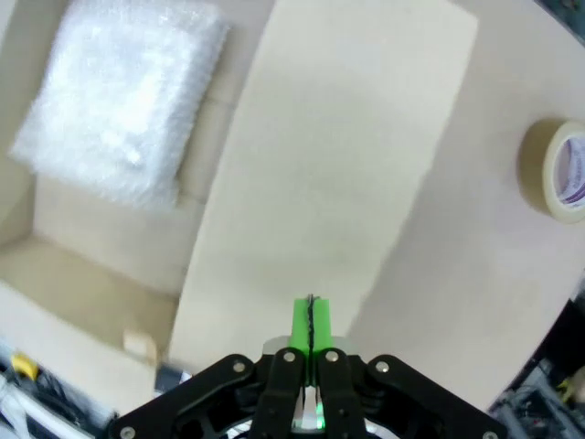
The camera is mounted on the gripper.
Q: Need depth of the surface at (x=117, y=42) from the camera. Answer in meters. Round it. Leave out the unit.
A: 0.21
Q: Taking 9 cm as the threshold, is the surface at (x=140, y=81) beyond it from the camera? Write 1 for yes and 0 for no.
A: 1
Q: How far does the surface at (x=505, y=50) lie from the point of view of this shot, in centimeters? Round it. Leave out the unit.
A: 25
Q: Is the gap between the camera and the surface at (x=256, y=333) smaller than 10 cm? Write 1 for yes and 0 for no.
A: 0
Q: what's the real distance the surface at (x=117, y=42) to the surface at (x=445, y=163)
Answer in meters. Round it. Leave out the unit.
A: 0.32
